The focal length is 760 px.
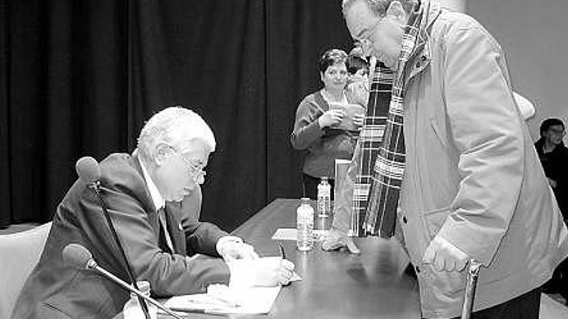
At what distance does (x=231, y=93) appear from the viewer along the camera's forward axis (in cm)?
627

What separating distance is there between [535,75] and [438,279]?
3.78 meters

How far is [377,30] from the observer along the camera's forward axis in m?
1.80

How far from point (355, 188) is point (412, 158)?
41 centimetres

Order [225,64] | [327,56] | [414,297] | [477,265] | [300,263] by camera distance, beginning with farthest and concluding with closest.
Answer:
[225,64] → [327,56] → [300,263] → [414,297] → [477,265]

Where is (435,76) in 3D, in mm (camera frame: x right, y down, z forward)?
(338, -185, 1698)

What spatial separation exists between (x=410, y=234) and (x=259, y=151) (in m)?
4.51

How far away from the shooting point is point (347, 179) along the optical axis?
2.44 metres

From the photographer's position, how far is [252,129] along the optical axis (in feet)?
20.4

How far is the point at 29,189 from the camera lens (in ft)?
22.3

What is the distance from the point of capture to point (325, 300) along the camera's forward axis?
1.89m

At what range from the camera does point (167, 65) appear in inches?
251

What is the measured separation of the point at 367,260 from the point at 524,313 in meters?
0.69

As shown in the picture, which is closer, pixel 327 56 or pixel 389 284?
pixel 389 284

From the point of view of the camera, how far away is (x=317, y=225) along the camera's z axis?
2932 millimetres

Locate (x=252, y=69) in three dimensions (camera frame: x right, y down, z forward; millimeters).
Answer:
(-254, -727, 6185)

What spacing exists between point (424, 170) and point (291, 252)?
830 mm

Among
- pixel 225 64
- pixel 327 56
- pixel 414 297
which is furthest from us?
pixel 225 64

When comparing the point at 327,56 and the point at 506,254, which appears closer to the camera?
the point at 506,254

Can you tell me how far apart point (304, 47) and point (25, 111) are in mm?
2560

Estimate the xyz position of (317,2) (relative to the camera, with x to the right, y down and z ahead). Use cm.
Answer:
(26, -124, 608)

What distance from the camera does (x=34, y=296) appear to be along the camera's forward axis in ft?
6.32
